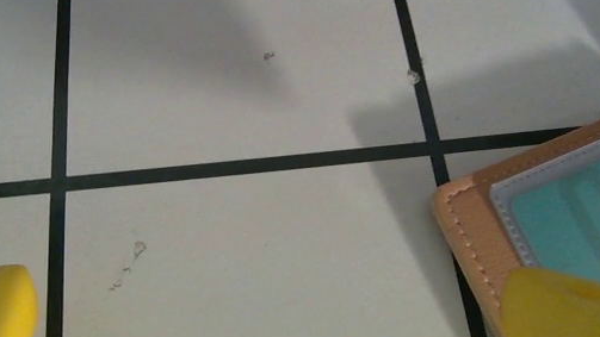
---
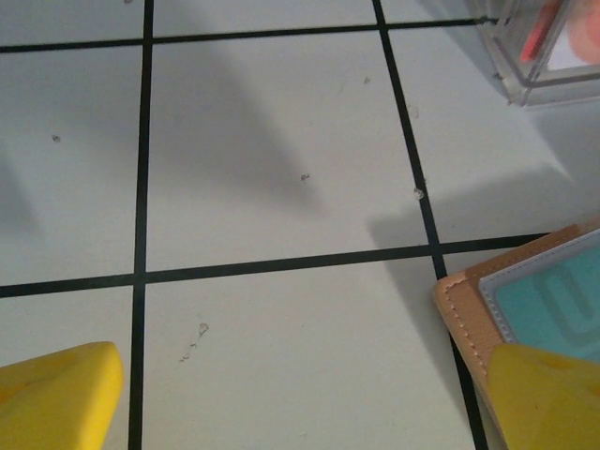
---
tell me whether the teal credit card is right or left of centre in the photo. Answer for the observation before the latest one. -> right
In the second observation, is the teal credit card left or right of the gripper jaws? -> right
